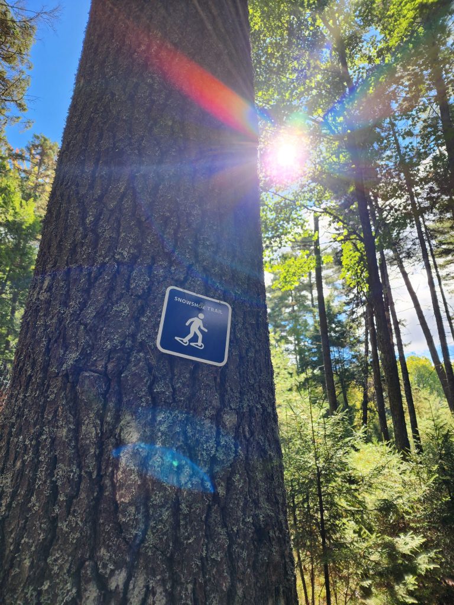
Of the two, the point at (189, 65) and the snowshoe trail marker, which one is farther back?
the point at (189, 65)

How far does the camera sit from the point at (214, 510)?
51.5 cm

How far does the camera sit from the point at (214, 468)?
52.6 cm

If I'm looking through this camera, how far away is the point at (213, 206)?
62.2 cm

Next, the distance between the point at (214, 468) and the snowshoe trail marker at (194, 327).
20.0 cm

What is the distance between the point at (213, 206) and the point at (214, 510), measured point to point?
45.2 cm

